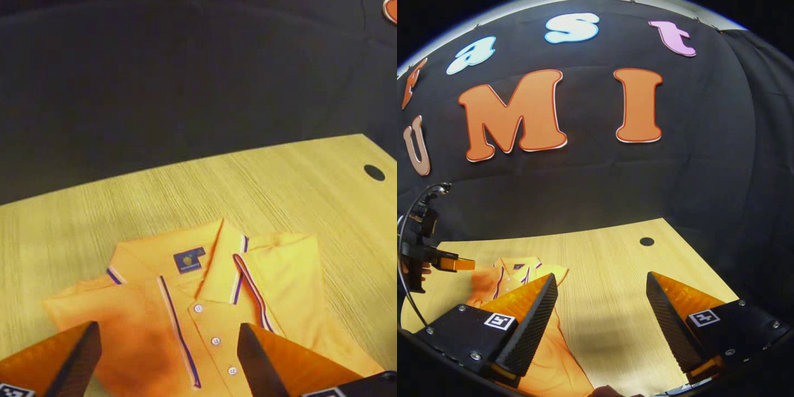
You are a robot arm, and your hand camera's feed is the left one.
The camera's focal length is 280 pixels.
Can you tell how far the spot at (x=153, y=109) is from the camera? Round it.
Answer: 38 cm
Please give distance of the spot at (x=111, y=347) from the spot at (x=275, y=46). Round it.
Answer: 50 cm
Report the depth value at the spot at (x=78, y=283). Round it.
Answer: 31 cm
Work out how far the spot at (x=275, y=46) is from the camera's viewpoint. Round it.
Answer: 35 cm
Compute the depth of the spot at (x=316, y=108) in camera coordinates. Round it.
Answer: 51 cm
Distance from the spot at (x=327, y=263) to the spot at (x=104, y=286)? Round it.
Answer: 30 cm
